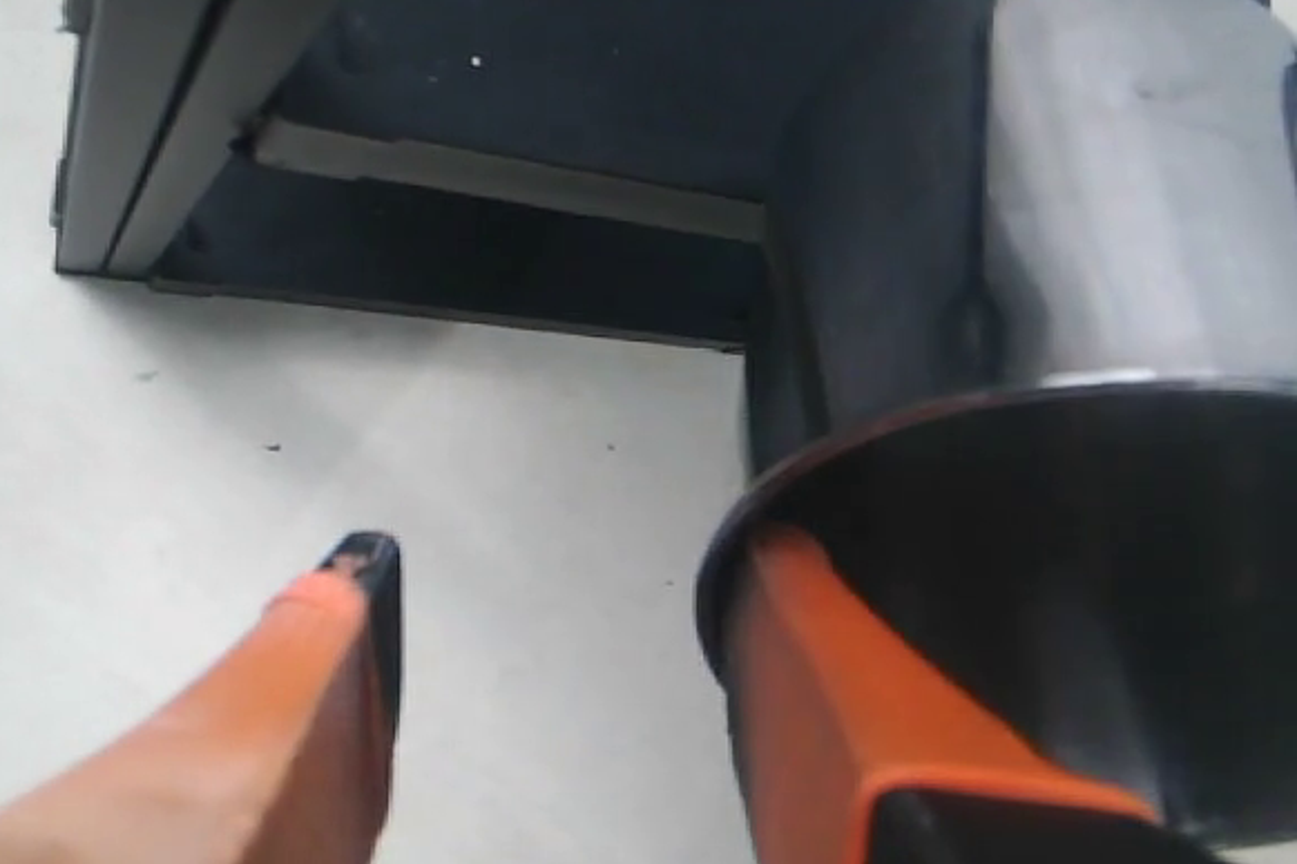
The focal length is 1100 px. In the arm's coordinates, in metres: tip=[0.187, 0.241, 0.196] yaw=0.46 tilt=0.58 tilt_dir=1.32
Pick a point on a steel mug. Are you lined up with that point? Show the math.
Steel mug: pixel (1030, 186)
Spot straight below the gripper: (271, 476)
Error right in the image: about 0.039 m
Error up in the image: about 0.045 m
Image right, in the arm's axes = (cos(yaw), sin(yaw)) = (cos(0.46), sin(0.46)) = (0.896, 0.444)
Image up, in the arm's axes = (-sin(yaw), cos(yaw)) = (-0.444, 0.896)
Move = error right * image right + error up * image up = 0.039 * (0.896, 0.444) + 0.045 * (-0.444, 0.896) = (0.015, 0.058) m
Target = tip + move = (0.187, 0.241) + (0.015, 0.058) = (0.202, 0.299) m
Distance to move = sqrt(0.015^2 + 0.058^2) = 0.060 m
Lined up (within 0.02 m)? 0.060 >= 0.02, so no
